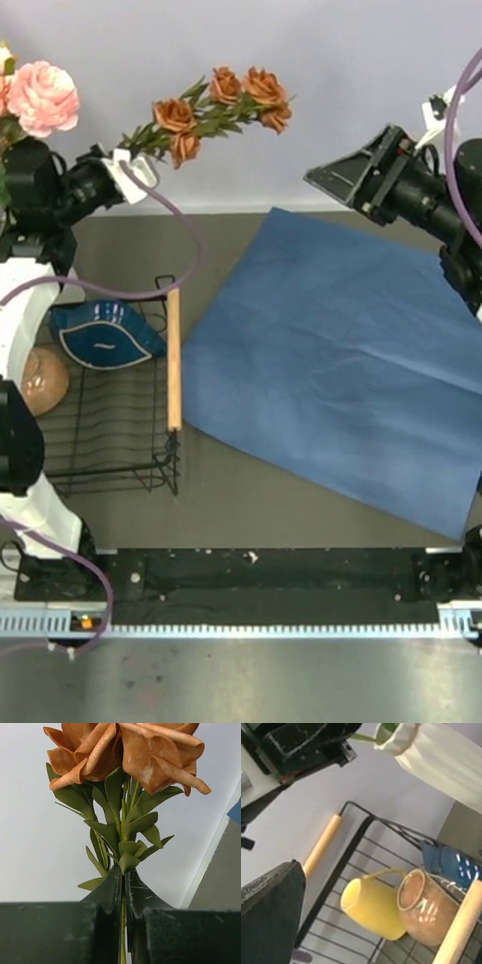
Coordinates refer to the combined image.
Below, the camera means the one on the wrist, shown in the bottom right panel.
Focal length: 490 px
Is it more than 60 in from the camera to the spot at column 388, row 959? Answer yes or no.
no
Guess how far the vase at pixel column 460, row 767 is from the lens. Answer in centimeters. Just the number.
63
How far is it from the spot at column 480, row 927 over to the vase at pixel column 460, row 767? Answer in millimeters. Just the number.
222
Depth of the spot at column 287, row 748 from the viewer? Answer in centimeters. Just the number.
36
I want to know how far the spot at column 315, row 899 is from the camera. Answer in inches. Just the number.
34
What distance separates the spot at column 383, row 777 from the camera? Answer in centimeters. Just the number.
85
